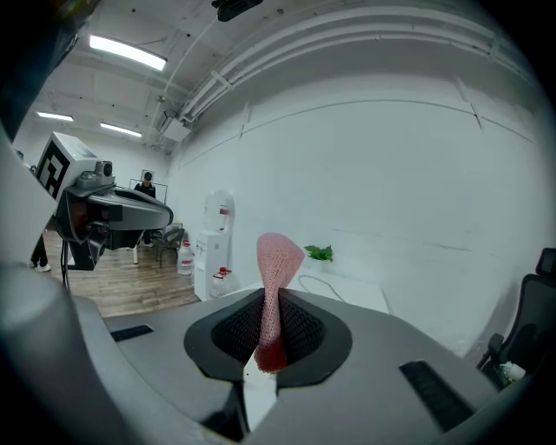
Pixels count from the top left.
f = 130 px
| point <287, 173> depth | 109.7 centimetres |
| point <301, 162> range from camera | 103.1 centimetres |
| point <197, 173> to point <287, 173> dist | 191.1 centimetres |
